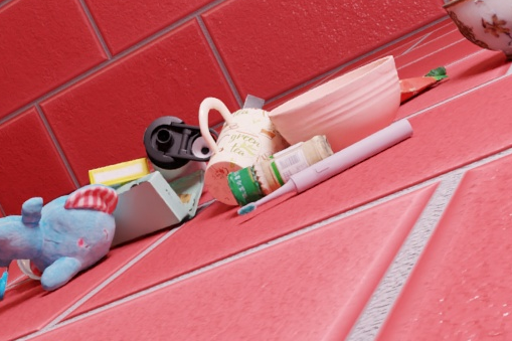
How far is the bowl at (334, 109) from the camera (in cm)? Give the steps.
Edge pixels: (279, 134), (400, 78)
Physical size across the line of sight: about 14.4 cm
Apparent size = sqrt((400 - 279)^2 + (134 - 78)^2) = 133 px
Focal length: about 920 px
Depth = focal length * physical size / apparent size = 920 * 14.4 / 133 = 99.6 cm
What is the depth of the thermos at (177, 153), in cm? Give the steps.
Edge pixels: (155, 118), (190, 173)
Physical size across the line of sight: about 8.5 cm
Apparent size = sqrt((190 - 155)^2 + (173 - 118)^2) = 65 px
Depth = focal length * physical size / apparent size = 920 * 8.5 / 65 = 120.3 cm
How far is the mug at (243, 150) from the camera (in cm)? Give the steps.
Edge pixels: (240, 108), (240, 205)
Physical size across the line of sight: about 10.8 cm
Apparent size = 205 - 108 = 97 px
Depth = focal length * physical size / apparent size = 920 * 10.8 / 97 = 102.4 cm
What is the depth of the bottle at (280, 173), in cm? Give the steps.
Edge pixels: (231, 193), (330, 144)
Physical size across the line of sight: about 11.2 cm
Apparent size = sqrt((330 - 231)^2 + (193 - 144)^2) = 110 px
Depth = focal length * physical size / apparent size = 920 * 11.2 / 110 = 93.7 cm
